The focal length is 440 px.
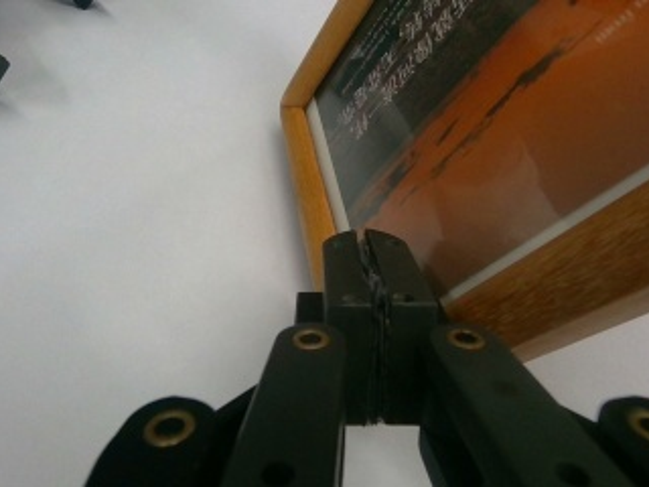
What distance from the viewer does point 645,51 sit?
0.070m

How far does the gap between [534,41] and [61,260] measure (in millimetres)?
148

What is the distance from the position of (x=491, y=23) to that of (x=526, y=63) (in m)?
0.013

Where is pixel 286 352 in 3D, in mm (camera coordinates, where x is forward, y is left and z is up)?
(67, 6, -16)

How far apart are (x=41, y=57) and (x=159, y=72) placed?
0.052 m

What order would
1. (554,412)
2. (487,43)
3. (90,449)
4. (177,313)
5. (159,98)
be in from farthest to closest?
(159,98) → (177,313) → (90,449) → (487,43) → (554,412)

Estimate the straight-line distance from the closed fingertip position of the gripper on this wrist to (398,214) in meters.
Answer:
0.021

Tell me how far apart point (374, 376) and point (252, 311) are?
73mm

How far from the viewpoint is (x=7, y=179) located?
16.0 centimetres

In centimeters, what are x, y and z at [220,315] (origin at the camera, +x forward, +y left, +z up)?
(14.1, 3.3, -2.3)

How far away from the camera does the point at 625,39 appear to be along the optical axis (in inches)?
2.86

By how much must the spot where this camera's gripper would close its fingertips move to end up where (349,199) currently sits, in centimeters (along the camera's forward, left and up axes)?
(1.2, 0.2, 1.9)

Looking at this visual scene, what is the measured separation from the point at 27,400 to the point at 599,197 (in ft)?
0.482

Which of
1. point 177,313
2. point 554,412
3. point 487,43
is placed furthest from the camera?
point 177,313

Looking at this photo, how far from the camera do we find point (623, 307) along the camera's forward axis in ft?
0.245

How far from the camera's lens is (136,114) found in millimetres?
182

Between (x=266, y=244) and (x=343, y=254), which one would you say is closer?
(x=343, y=254)

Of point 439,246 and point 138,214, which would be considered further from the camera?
point 138,214

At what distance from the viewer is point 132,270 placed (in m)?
0.147

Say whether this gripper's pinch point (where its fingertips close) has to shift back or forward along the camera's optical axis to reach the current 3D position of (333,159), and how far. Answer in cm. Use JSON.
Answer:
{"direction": "forward", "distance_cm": 3.4}

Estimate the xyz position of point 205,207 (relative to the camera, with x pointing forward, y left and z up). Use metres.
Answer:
(0.162, 0.044, 0.013)

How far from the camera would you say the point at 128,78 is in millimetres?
192

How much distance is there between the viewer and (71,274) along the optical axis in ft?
0.473

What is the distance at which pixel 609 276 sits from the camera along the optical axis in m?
0.073

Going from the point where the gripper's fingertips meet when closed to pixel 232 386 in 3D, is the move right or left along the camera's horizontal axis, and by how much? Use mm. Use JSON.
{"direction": "left", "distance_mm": 36}

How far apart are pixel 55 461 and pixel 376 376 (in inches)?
3.83

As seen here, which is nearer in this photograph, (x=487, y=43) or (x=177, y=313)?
(x=487, y=43)
